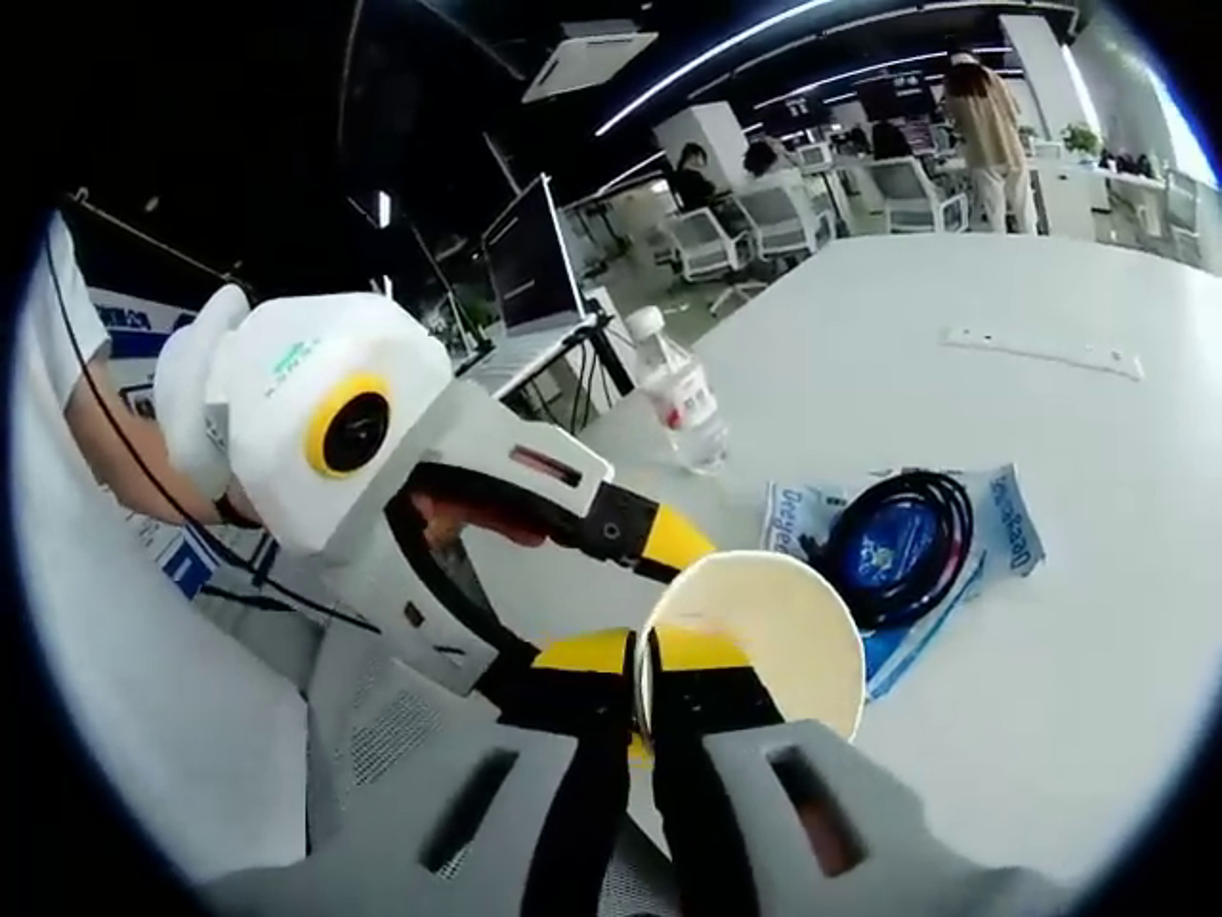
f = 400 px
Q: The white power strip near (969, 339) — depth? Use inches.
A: 14.0 inches.
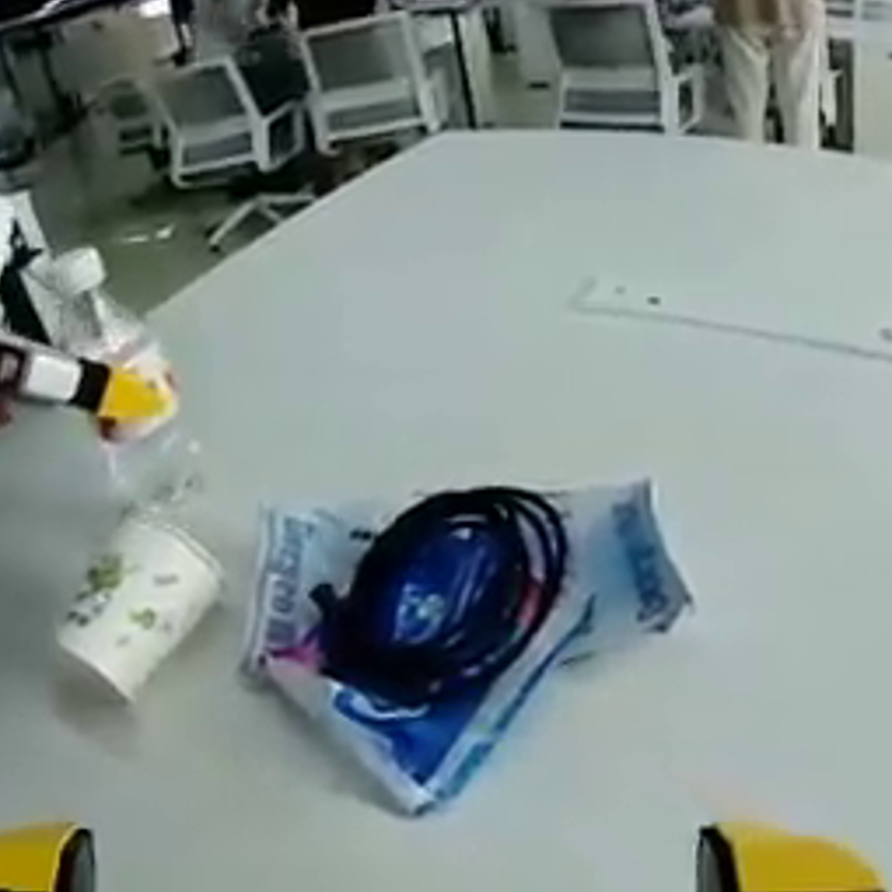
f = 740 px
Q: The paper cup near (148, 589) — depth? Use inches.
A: 13.5 inches.
